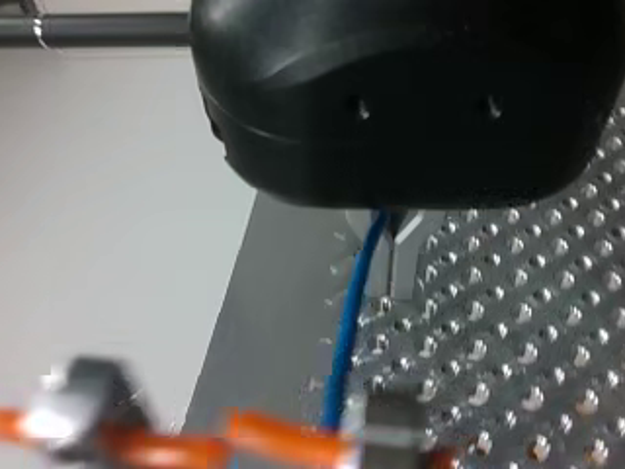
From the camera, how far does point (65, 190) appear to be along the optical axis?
0.36m

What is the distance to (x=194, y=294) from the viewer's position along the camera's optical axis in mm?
286

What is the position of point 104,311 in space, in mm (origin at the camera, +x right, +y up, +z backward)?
(-97, -36, -283)

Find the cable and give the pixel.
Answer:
(346, 323)

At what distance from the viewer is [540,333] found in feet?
0.79

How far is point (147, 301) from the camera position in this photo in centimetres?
28.5

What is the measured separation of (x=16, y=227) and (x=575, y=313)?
290 mm

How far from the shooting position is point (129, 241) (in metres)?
0.32

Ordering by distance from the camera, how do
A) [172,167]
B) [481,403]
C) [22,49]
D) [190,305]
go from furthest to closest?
[22,49]
[172,167]
[190,305]
[481,403]

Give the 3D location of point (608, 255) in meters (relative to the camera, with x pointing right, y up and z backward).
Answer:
(0.136, -0.009, -0.267)

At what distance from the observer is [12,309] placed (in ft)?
0.95

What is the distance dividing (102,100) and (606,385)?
0.37 meters

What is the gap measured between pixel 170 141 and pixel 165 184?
4.6cm

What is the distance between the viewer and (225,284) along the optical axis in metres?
0.29

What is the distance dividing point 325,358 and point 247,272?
6.3 cm

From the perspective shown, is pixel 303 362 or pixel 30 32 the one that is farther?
pixel 30 32

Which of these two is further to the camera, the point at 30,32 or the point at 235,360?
the point at 30,32

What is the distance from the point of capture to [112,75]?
1.539 ft
